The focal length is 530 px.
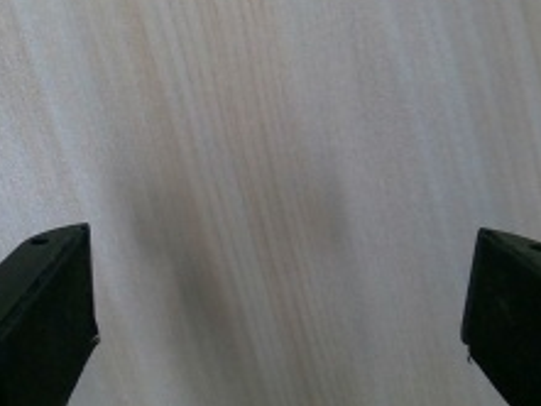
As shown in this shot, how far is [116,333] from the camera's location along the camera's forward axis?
134mm

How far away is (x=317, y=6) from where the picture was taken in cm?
12.8

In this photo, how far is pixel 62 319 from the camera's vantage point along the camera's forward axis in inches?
3.19

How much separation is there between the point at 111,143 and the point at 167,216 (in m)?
0.022

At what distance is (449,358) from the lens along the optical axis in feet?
0.493

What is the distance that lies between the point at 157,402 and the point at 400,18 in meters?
0.115

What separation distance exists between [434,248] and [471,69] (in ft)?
0.151

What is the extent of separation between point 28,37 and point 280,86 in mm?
60

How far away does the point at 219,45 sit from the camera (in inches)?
4.96

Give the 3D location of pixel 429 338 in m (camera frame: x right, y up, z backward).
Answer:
(0.043, -0.037, -0.148)

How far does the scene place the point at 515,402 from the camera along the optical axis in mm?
87

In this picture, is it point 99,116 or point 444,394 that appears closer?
point 99,116

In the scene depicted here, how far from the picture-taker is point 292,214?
5.35 inches

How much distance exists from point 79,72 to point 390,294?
0.317 feet

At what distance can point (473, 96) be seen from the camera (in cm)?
13.8

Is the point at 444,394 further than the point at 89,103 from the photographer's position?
Yes

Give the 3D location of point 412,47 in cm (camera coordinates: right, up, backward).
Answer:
(3.4, 3.8, -13.3)

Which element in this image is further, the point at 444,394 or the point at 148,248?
the point at 444,394

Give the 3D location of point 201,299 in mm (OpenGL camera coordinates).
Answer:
(-18, -25, -136)

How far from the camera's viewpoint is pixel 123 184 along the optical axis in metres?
0.128

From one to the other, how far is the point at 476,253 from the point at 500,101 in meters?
0.057
